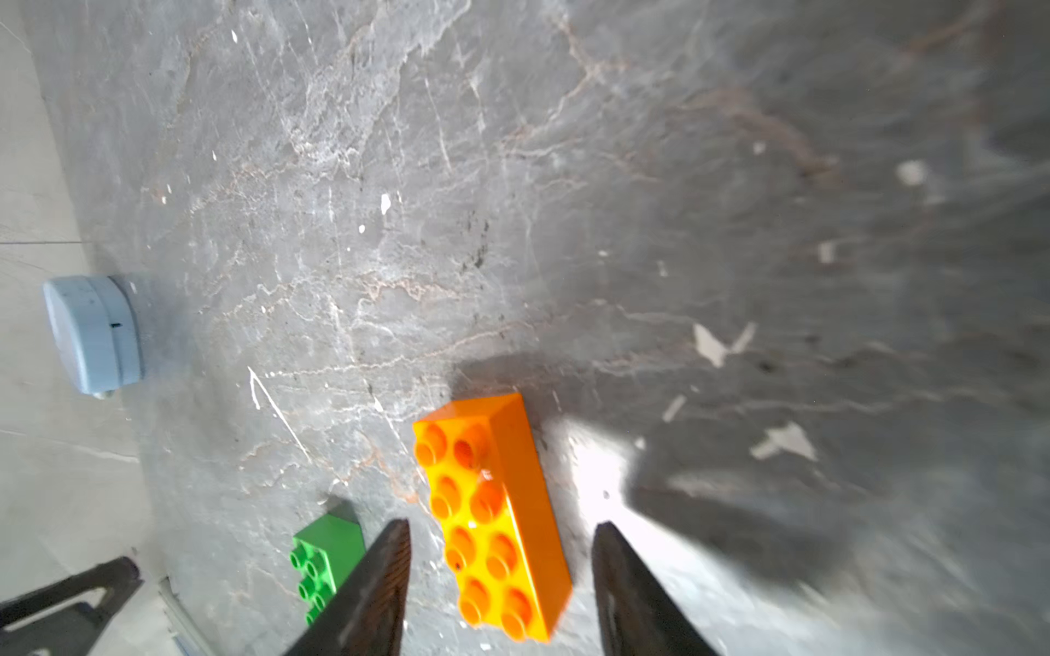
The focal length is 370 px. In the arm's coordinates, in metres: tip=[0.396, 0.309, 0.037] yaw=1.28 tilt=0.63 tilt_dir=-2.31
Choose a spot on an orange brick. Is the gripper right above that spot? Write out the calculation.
Orange brick: pixel (476, 449)
Going straight down, the gripper lands at: (526, 518)
Offset right in the image ~ -0.013 m
Offset up in the image ~ 0.018 m
Image right, in the arm's axes = (cos(yaw), sin(yaw)) = (cos(1.28), sin(1.28)) = (0.287, 0.958)
Image up, in the arm's axes = (-sin(yaw), cos(yaw)) = (-0.958, 0.287)
Move = offset right * image right + offset up * image up = -0.013 * (0.287, 0.958) + 0.018 * (-0.958, 0.287) = (-0.021, -0.007) m
New position = tip + move = (0.396, 0.309) + (-0.021, -0.007) = (0.375, 0.302) m
Distance to move = sqrt((-0.021)**2 + (-0.007)**2) = 0.022 m
Lined up (within 0.02 m)? 0.022 >= 0.02, so no
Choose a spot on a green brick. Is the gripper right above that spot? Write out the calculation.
Green brick: pixel (326, 554)
Going straight down, the gripper lands at: (526, 518)
Offset right in the image ~ -0.106 m
Offset up in the image ~ -0.062 m
Image right, in the arm's axes = (cos(yaw), sin(yaw)) = (cos(1.28), sin(1.28)) = (0.287, 0.958)
Image up, in the arm's axes = (-sin(yaw), cos(yaw)) = (-0.958, 0.287)
Move = offset right * image right + offset up * image up = -0.106 * (0.287, 0.958) + (-0.062) * (-0.958, 0.287) = (0.029, -0.119) m
New position = tip + move = (0.396, 0.309) + (0.029, -0.119) = (0.425, 0.190) m
Distance to move = sqrt(0.029**2 + (-0.119)**2) = 0.122 m
Lined up (within 0.02 m)? 0.122 >= 0.02, so no
